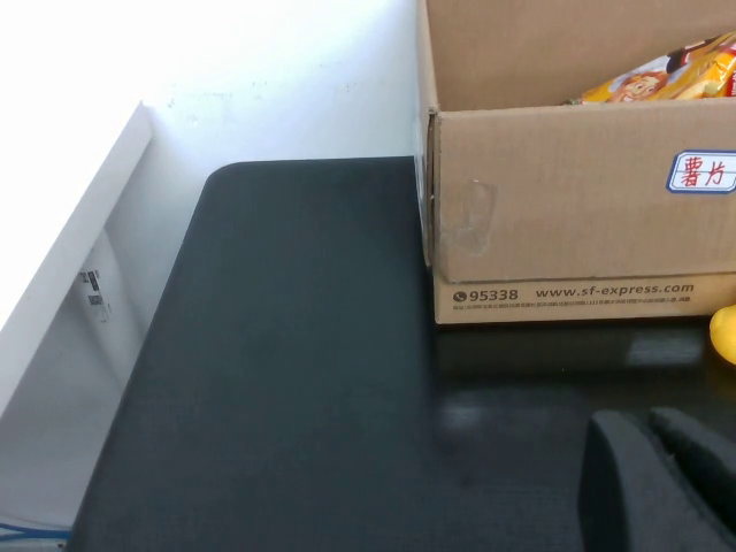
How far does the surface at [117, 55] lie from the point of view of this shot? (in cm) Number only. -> 58.4
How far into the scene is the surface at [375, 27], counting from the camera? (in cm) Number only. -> 56.1
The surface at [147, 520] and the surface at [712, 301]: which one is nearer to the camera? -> surface at [147, 520]
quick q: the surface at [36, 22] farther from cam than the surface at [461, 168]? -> yes
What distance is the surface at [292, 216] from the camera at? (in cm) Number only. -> 56.7
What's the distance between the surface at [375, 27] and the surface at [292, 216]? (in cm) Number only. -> 16.6
